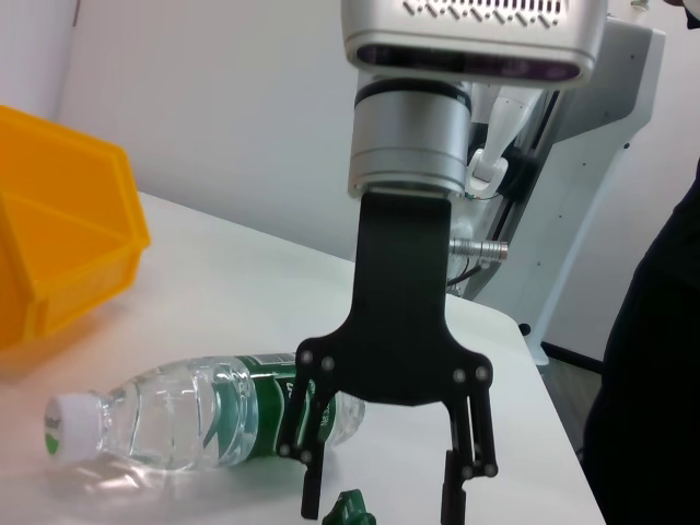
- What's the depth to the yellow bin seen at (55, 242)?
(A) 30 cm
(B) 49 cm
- B
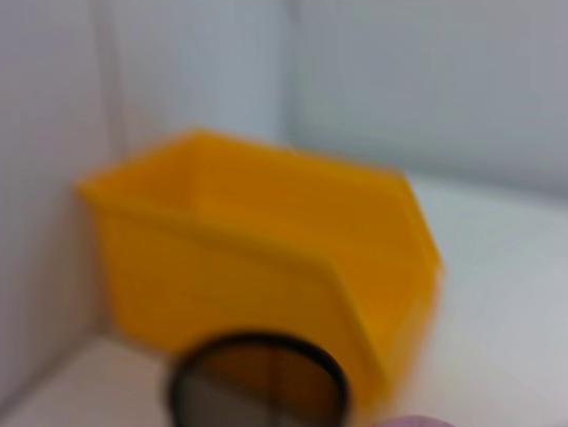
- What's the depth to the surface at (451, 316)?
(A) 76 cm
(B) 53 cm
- B
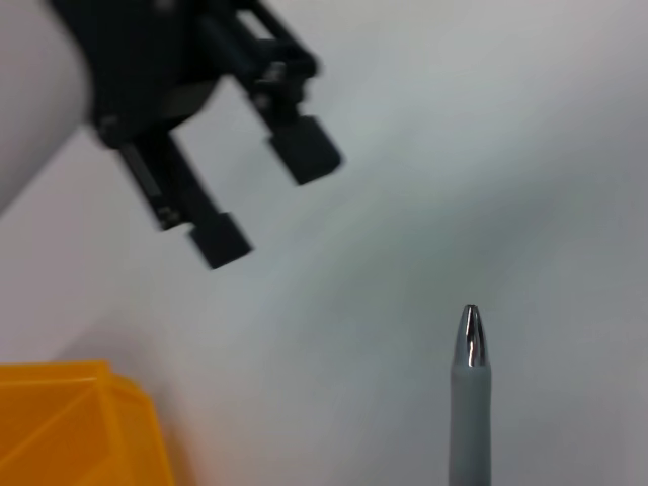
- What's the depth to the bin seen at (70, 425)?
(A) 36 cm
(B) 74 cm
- A
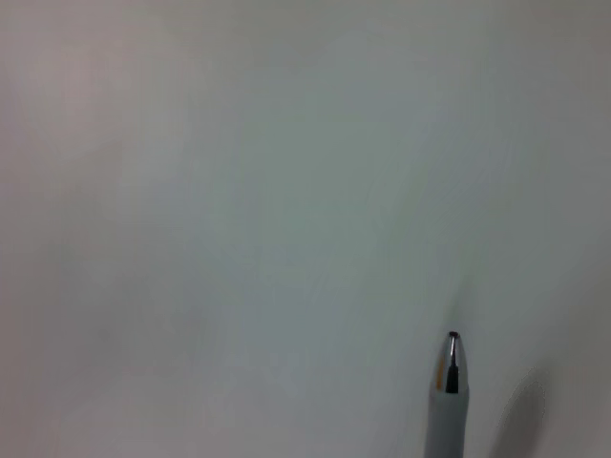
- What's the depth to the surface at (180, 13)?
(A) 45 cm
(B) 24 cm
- B
